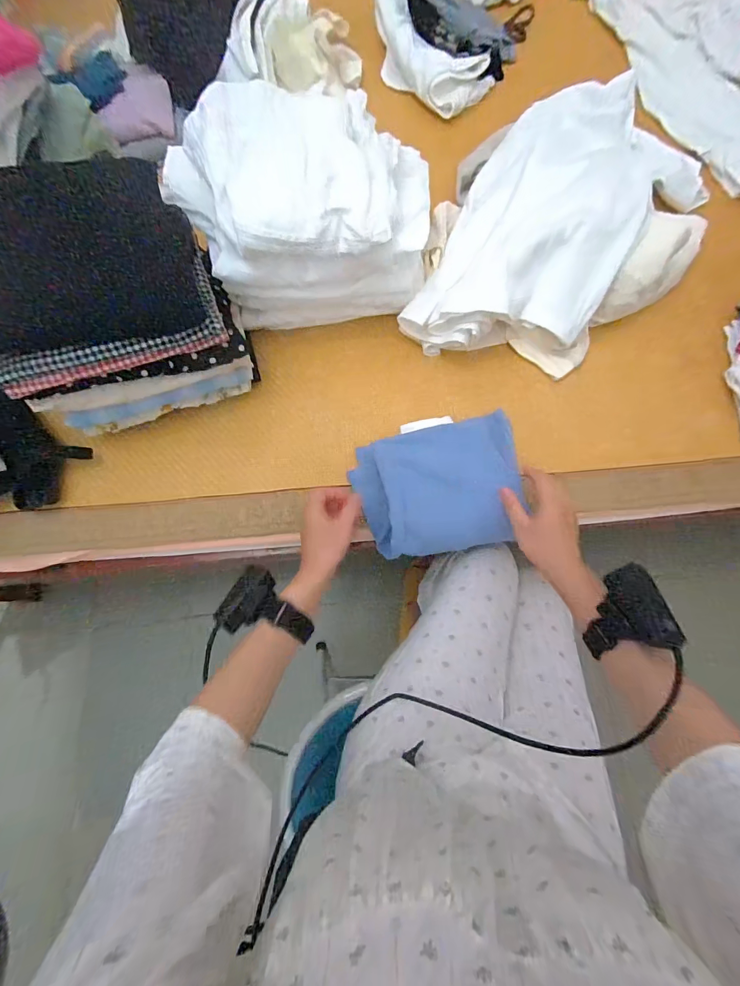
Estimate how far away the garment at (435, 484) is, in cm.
53.7
